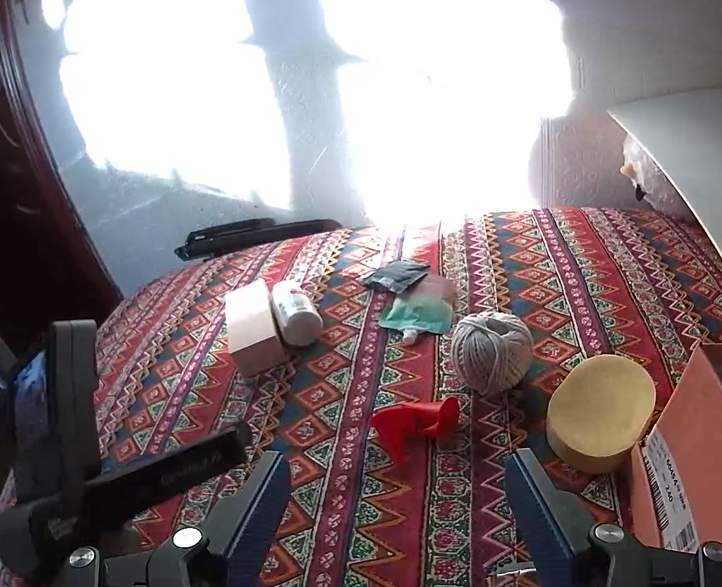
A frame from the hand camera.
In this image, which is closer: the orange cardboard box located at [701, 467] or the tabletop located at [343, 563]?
The orange cardboard box.
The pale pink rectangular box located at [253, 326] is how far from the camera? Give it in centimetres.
41.3 centimetres.
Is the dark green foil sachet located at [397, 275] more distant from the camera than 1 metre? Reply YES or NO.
NO.
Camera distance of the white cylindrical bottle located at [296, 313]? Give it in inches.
16.2 inches.
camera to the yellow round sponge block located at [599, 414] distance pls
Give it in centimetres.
24.2 centimetres.
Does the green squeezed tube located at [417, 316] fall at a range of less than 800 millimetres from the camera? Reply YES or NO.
YES.
